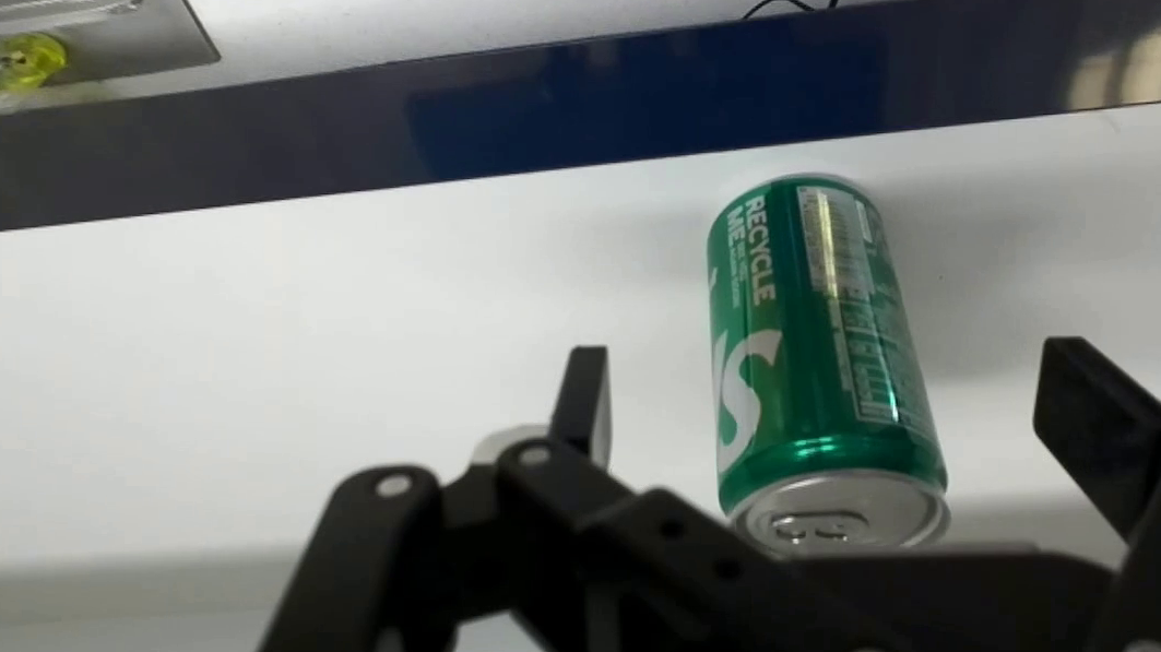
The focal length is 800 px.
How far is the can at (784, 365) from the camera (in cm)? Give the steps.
Physical size ≈ 5.4 cm
Endpoints: (712, 370), (916, 358)
Apparent size = √((916 - 712)² + (370 - 358)²) = 204 px
Distance = focal length × physical size / apparent size = 800 × 5.4 / 204 = 21.2 cm
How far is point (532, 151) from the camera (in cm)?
25.3
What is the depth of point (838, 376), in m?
0.196
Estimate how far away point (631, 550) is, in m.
0.089
